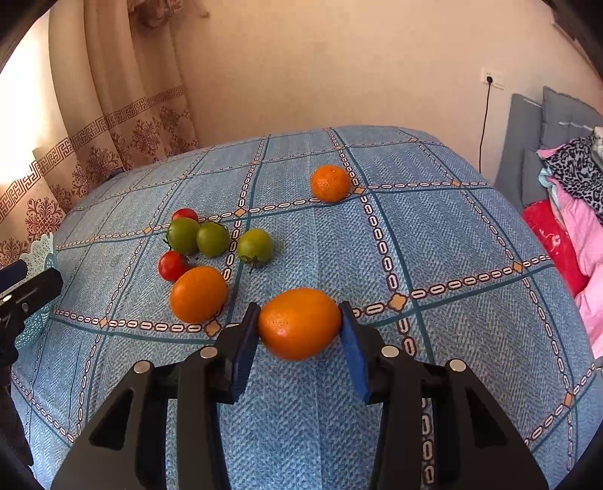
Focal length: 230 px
How much greater is the camera distance to the mandarin at (331, 182) than to the spot at (357, 440)?
A. 12 cm
B. 8 cm
A.
Estimate the distance from the camera to the blue checked bedspread at (433, 233).
A. 11 cm
B. 17 cm
C. 7 cm
B.
How far is the spot at (228, 76) from where the picture was taken?
A. 129 cm
B. 78 cm
B.
Is it the spot at (492, 274) or the spot at (332, 144) that's closer to the camera?
A. the spot at (332, 144)
B. the spot at (492, 274)
B.
